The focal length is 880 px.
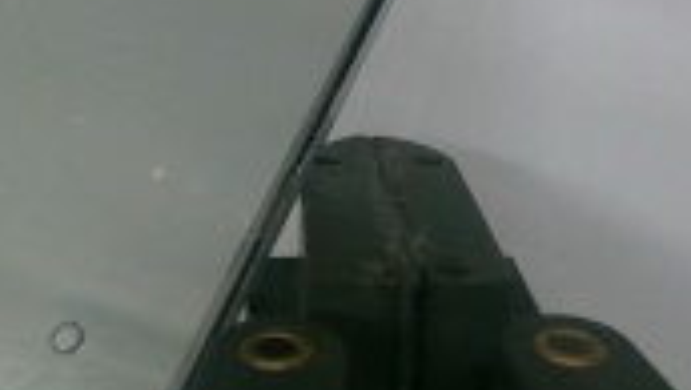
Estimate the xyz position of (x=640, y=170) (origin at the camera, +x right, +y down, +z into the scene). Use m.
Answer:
(0.037, -0.003, 0.113)

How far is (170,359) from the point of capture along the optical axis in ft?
0.35

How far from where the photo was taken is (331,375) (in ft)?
0.22

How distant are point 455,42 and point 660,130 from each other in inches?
1.16

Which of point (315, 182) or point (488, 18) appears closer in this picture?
point (315, 182)

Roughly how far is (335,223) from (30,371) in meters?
0.06

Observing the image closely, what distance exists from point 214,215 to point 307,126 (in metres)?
0.02

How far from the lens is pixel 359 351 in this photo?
0.08 meters

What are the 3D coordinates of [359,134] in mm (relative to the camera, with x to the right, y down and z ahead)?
(2, -8, 108)

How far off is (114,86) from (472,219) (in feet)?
0.22

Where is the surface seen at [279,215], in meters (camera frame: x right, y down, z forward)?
(-0.008, 0.002, 0.097)

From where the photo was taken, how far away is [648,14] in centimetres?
12.0

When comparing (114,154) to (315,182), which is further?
(114,154)

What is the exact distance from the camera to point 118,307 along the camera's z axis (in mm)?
118

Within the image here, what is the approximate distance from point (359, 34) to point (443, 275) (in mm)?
56

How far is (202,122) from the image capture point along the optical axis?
12.5 cm

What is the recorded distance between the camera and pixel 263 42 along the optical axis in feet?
0.42

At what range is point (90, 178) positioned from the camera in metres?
0.12

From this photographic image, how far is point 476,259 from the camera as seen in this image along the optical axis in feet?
0.26
